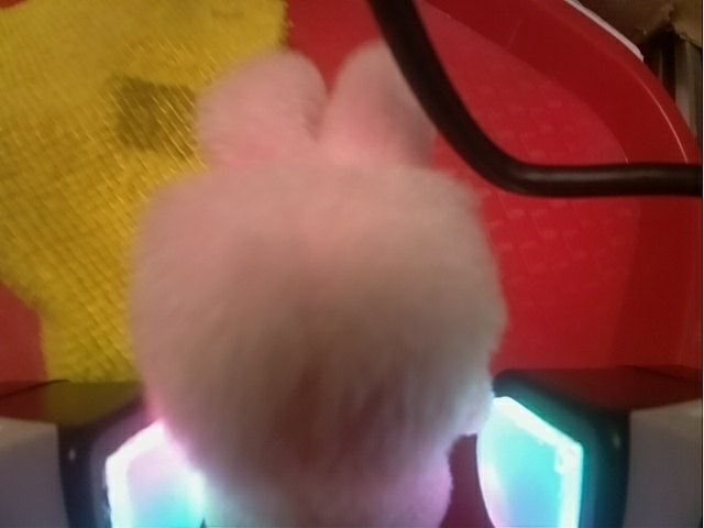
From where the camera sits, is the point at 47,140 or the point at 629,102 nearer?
the point at 47,140

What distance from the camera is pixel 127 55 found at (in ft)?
0.249

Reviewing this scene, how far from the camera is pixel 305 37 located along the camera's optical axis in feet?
0.343

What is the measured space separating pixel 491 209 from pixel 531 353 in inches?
1.63

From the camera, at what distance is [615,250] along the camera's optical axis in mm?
110

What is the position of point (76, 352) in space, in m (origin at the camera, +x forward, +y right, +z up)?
(0.068, -0.051, -0.016)

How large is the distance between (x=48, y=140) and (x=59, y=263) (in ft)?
0.084

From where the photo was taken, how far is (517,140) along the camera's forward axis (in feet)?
0.365

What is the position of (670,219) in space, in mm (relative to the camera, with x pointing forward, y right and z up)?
(106, 107, 16)

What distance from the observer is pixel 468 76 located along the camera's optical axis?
11.3cm

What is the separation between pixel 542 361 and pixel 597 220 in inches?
2.01

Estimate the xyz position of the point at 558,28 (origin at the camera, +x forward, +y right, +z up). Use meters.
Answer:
(0.109, 0.073, 0.079)

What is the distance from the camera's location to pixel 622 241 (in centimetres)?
11.1

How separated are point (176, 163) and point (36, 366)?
0.054 meters

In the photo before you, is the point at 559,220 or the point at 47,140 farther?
the point at 559,220

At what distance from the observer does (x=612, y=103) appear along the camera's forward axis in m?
0.116

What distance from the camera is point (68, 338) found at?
0.224 ft

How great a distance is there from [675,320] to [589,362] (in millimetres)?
27

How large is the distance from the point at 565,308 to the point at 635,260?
0.111 feet

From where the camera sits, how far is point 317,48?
0.343 ft

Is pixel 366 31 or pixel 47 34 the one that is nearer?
pixel 47 34
